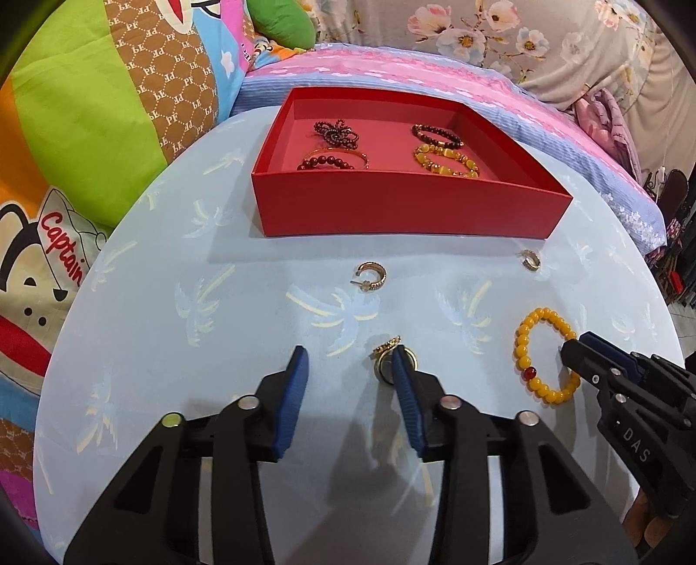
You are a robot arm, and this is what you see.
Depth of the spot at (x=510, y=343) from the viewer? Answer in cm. Approx. 13.5 cm
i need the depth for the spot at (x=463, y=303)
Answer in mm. Approx. 150 mm
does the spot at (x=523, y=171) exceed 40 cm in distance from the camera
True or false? False
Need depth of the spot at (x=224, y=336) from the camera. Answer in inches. Approx. 5.1 in
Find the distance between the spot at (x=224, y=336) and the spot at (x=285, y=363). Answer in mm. Approx. 37 mm
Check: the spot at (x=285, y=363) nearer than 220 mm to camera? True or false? True
